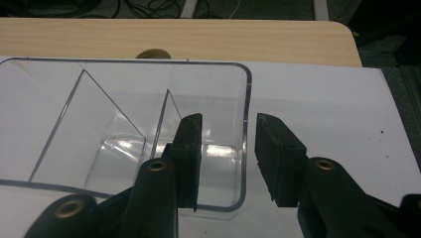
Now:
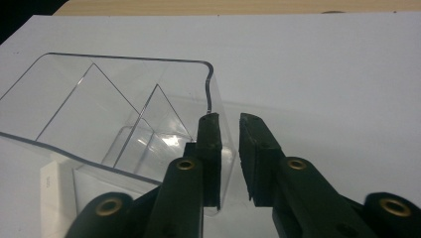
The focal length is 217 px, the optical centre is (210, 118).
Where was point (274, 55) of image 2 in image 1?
[70, 112]
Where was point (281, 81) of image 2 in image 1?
[66, 147]
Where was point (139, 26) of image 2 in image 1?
out of view
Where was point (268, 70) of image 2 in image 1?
[58, 133]
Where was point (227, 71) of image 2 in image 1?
[16, 136]
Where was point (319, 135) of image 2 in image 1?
hidden
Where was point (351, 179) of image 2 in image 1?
out of view
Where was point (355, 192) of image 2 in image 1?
out of view
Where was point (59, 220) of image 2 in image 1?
out of view
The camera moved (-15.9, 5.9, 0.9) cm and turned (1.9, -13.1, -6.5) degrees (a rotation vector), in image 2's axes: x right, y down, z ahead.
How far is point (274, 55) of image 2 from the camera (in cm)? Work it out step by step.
Match in image 1: (70, 112)
Lens distortion: small
Corrected for the turn = (70, 112) rotated by (-1.9, 13.1, 6.5) degrees = (133, 108)
Parallax in x = 133 − 274 = -141 px
Pixels from centre = 133 − 210 = -77 px
Depth = (focal length × move right − pixels from centre × move ahead) ÷ parallax = (217 × (-15.9) − (-77) × 0.9) ÷ (-141) = (-3450.3 − (-69.3)) ÷ (-141) = -3381 ÷ (-141) = 24.0 cm
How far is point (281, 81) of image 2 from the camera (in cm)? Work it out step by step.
Match in image 1: (66, 147)
Lens distortion: small
Corrected for the turn = (66, 147) rotated by (-1.9, 13.1, 6.5) degrees = (126, 139)
Parallax in x = 126 − 281 = -155 px
Pixels from centre = 126 − 210 = -84 px
Depth = (focal length × move right − pixels from centre × move ahead) ÷ parallax = (217 × (-15.9) − (-84) × 0.9) ÷ (-155) = (-3450.3 − (-75.6)) ÷ (-155) = -3374.7 ÷ (-155) = 21.8 cm
